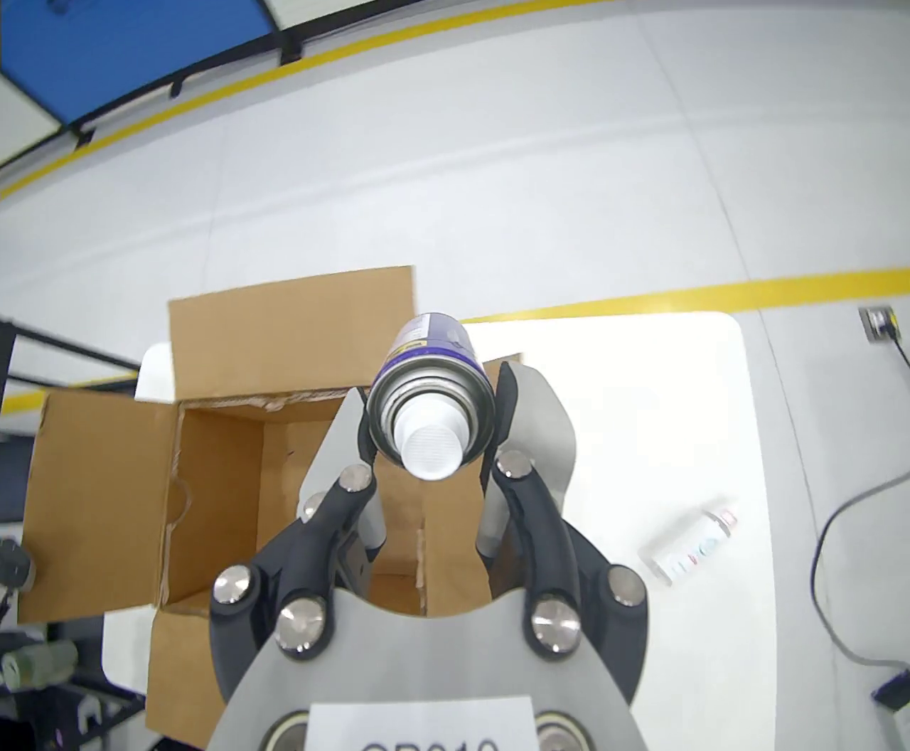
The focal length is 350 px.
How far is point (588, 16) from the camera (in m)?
1.409
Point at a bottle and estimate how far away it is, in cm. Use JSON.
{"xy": [431, 405], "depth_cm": 9.7}
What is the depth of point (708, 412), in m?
0.430
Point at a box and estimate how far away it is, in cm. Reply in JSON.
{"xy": [143, 499], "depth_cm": 37.3}
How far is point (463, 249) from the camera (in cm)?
124.0
